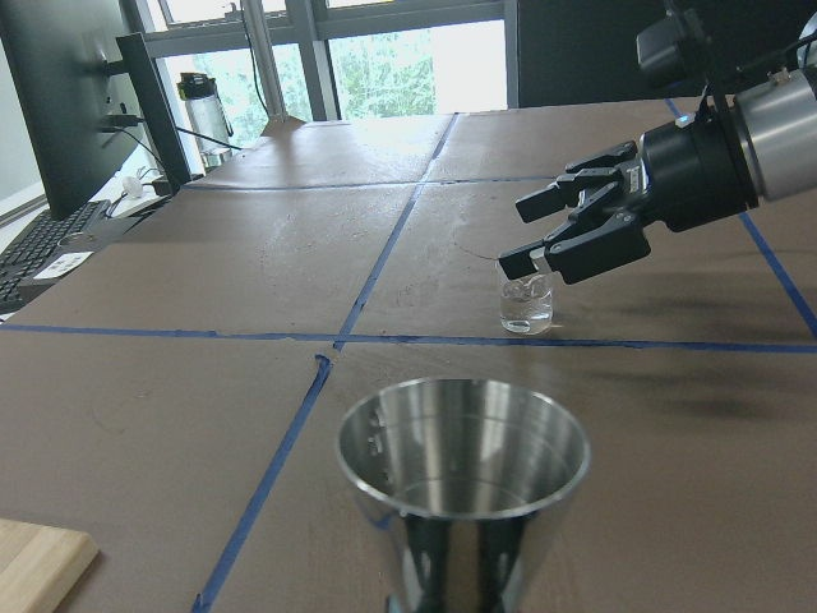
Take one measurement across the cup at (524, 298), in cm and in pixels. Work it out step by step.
Physical size ≈ 4.3 cm
Endpoints: (501, 298), (552, 298)
Size in the image = 552 − 501 = 51 px
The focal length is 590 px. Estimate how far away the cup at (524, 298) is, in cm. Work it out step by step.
Distance from the camera = focal length × physical size ÷ size in the image = 590 × 4.3 ÷ 51 = 49.7 cm
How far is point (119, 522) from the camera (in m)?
0.393
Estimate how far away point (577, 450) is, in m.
0.236
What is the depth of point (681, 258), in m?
0.603
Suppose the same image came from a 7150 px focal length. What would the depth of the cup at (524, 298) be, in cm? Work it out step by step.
Distance from the camera = focal length × physical size ÷ size in the image = 7150 × 4.3 ÷ 51 = 602.8 cm
